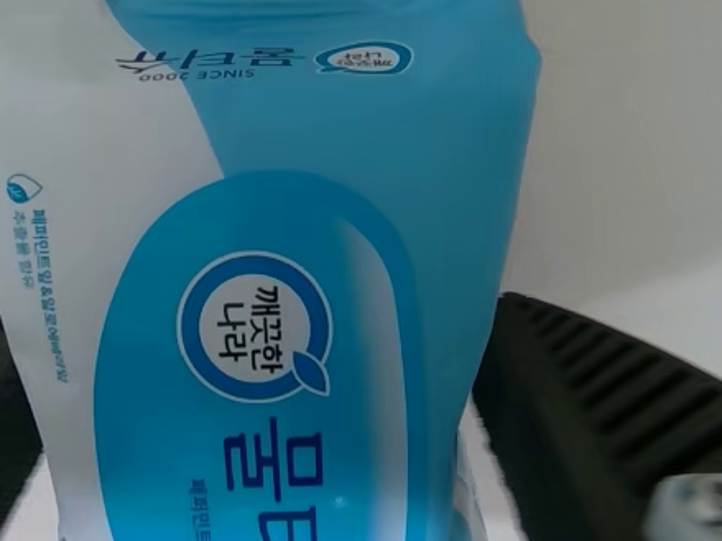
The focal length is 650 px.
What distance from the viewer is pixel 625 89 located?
0.443ft

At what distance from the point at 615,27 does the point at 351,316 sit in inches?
3.60

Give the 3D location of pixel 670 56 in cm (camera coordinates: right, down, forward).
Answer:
(6.2, -4.3, 13.4)

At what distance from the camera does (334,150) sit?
7.5 centimetres

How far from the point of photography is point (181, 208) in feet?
0.244

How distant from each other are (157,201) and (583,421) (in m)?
0.059

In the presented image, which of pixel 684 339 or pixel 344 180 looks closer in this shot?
pixel 344 180

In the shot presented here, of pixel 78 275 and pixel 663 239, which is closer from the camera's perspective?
pixel 78 275

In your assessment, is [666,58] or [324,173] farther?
[666,58]

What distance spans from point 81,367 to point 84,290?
0.010 m

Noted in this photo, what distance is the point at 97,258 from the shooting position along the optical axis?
76 mm

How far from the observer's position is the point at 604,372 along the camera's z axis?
92 mm

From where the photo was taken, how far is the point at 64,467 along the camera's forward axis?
0.272 feet

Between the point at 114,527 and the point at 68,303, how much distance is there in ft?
0.101

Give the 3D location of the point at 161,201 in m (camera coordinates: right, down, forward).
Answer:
(-0.023, -0.008, 0.074)

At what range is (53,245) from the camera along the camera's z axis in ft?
0.247

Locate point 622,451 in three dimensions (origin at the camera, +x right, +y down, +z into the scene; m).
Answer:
(0.030, 0.021, 0.077)

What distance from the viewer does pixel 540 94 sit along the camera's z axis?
0.439 feet

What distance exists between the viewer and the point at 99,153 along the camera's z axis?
7.3cm

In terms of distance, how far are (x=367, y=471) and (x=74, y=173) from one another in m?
0.052

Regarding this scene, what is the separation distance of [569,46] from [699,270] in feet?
0.192
